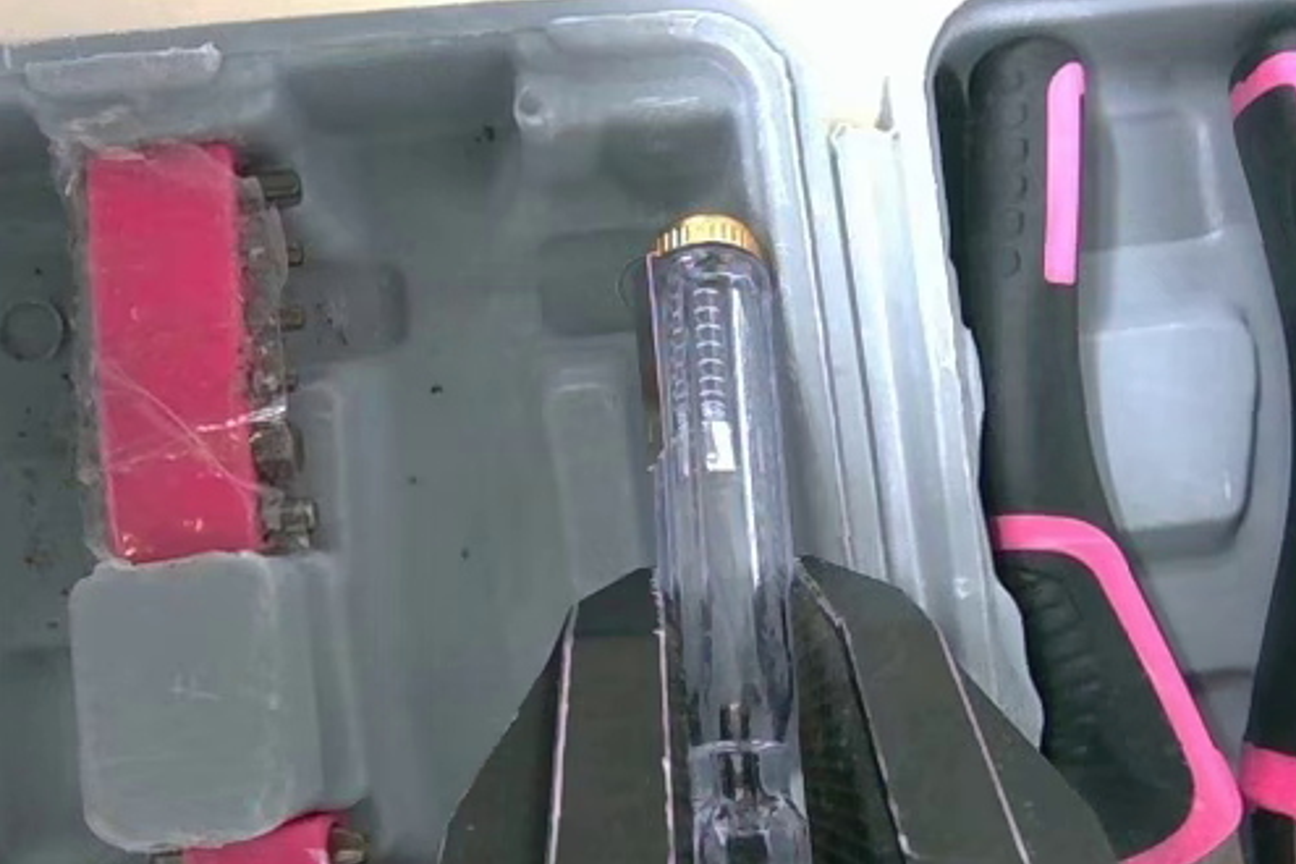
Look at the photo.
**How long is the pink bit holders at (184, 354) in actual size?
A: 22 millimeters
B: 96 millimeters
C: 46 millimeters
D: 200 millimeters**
C

